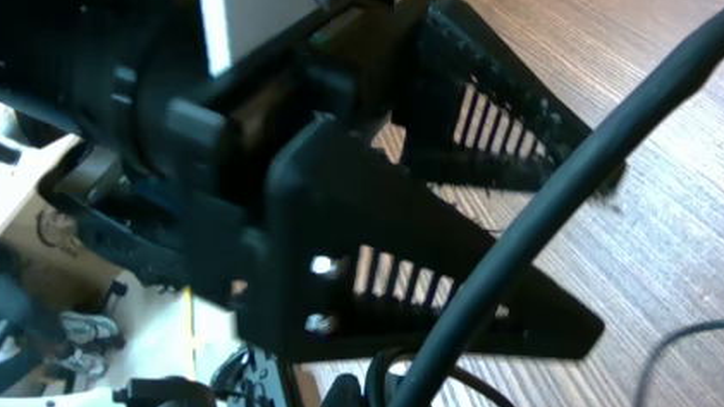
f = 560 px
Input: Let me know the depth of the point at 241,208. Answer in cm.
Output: 11.9
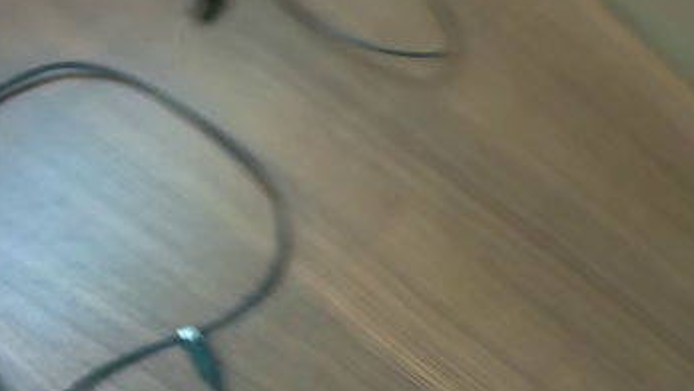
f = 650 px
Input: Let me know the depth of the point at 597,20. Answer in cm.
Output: 57.0
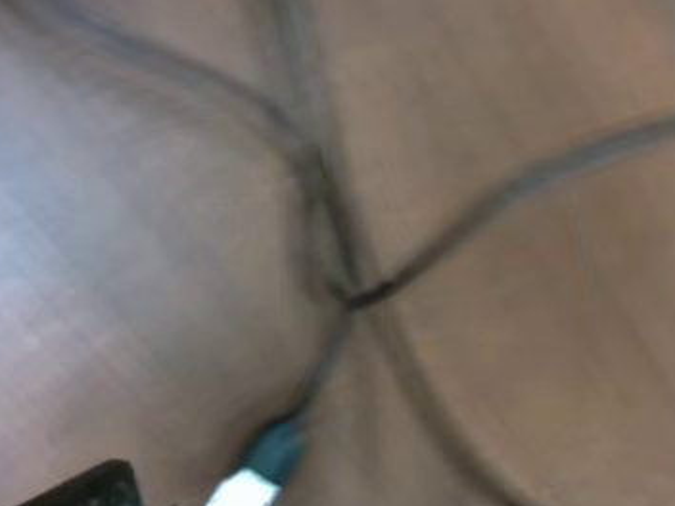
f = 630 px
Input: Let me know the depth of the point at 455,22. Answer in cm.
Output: 23.5
